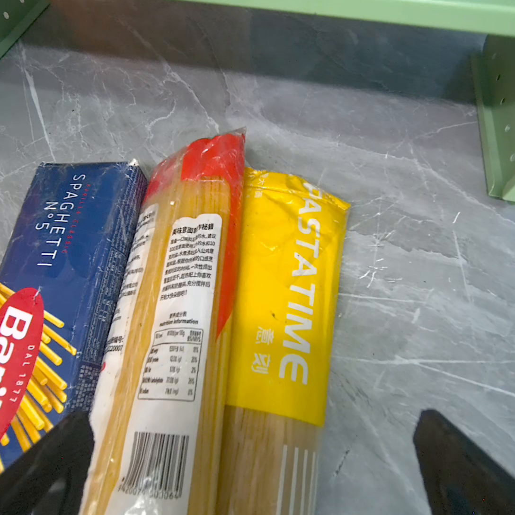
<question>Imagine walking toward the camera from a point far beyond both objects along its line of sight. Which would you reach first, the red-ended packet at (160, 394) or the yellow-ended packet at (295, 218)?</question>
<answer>The yellow-ended packet</answer>
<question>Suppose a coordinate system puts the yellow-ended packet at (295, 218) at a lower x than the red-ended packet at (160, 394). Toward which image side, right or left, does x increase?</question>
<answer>Left</answer>
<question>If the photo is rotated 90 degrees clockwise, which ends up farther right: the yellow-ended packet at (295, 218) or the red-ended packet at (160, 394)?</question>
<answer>The yellow-ended packet</answer>
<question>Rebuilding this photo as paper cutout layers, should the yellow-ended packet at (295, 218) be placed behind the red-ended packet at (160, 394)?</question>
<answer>Yes</answer>
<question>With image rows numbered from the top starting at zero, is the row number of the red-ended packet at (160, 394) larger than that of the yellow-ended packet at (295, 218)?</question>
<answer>Yes</answer>
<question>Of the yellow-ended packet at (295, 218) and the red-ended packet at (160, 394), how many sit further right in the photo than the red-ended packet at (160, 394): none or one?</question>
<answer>One</answer>
